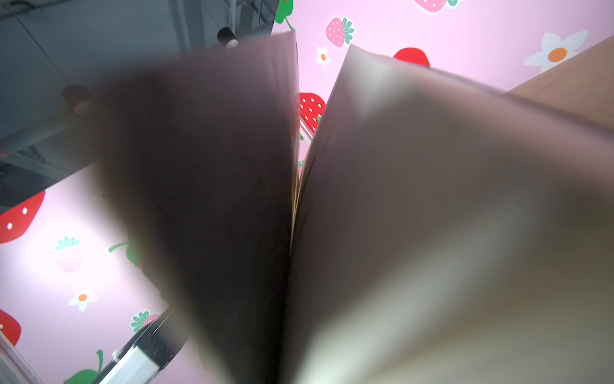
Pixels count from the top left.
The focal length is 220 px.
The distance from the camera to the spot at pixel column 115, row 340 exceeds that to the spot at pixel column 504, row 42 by 24 centimetres.
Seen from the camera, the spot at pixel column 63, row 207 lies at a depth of 62 centimetres.
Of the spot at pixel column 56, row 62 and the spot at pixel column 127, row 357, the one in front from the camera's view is the spot at pixel column 127, row 357.
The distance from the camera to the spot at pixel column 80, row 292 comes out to 59 centimetres.
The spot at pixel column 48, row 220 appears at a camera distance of 60 centimetres.
